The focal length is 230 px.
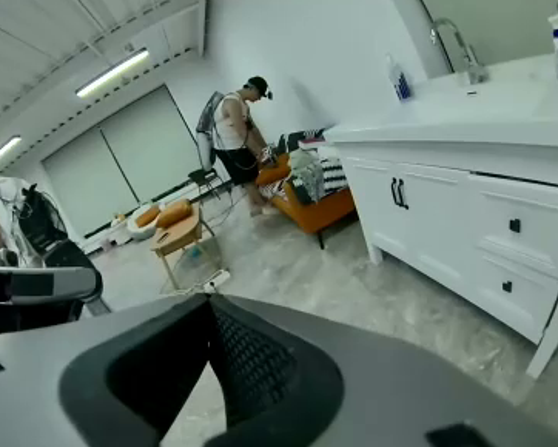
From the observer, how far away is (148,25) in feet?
6.161

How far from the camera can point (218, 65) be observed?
3.418m

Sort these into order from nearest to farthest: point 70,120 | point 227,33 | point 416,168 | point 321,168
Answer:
point 416,168, point 321,168, point 227,33, point 70,120

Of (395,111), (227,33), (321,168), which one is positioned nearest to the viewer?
(395,111)

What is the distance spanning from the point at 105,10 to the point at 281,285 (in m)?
3.114

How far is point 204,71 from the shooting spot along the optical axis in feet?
11.880

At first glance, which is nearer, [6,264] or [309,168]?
[6,264]

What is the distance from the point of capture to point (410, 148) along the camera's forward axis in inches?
27.85

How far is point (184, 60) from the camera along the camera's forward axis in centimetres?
343.0

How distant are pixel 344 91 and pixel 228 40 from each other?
2055 mm

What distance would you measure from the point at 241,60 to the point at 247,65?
0.541ft

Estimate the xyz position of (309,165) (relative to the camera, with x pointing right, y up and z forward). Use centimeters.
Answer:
(20.2, 36.7, 150.5)

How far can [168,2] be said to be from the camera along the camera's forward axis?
185.9 cm

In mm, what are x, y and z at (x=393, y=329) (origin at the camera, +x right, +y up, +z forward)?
(508, -460, 1003)

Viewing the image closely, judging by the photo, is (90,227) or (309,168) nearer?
(309,168)

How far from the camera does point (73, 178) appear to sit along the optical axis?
3171mm

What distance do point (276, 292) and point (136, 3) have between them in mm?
3217

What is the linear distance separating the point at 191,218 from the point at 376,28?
1928 mm

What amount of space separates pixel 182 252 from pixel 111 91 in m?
3.384

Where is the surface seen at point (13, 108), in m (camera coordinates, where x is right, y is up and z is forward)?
(-3.355, 1.374, 1.493)

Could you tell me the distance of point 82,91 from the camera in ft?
6.552

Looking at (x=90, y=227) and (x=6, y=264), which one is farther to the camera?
(x=90, y=227)

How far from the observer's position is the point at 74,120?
291.8 cm
